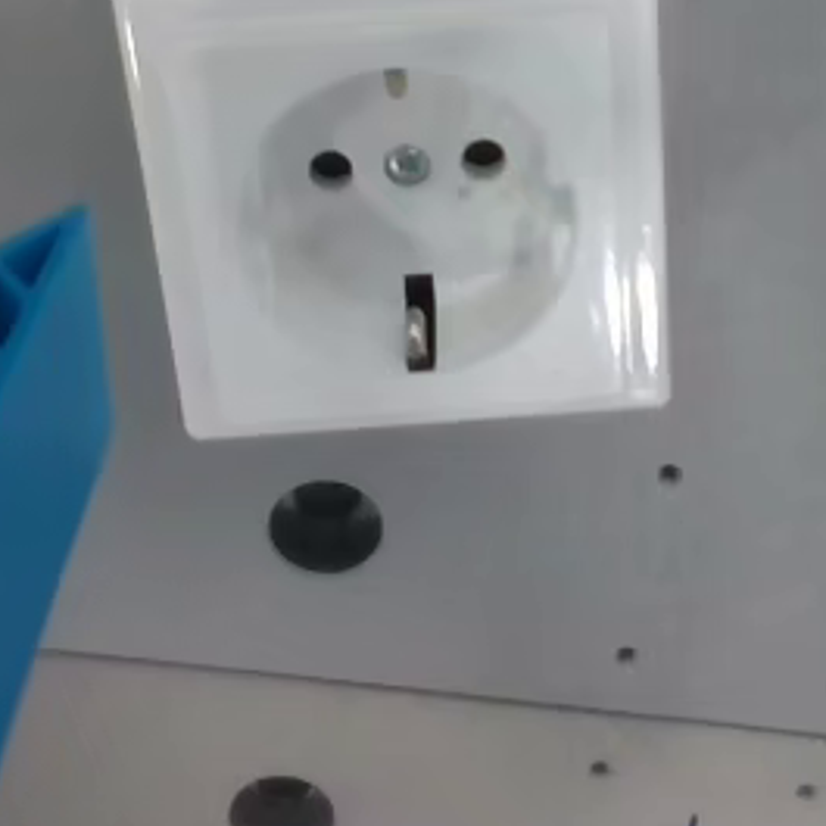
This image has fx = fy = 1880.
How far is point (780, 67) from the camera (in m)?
0.26
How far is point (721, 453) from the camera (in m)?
0.29
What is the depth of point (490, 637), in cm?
30.9
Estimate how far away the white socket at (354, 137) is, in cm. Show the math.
Actual span ~ 6.0 cm
Opposite edges: (141, 154), (660, 114)
Span in pixels = sqrt((660 - 141)**2 + (154 - 114)**2) = 521 px
Depth = focal length * actual span / span in pixels = 1880 * 6.0 / 521 = 21.7 cm
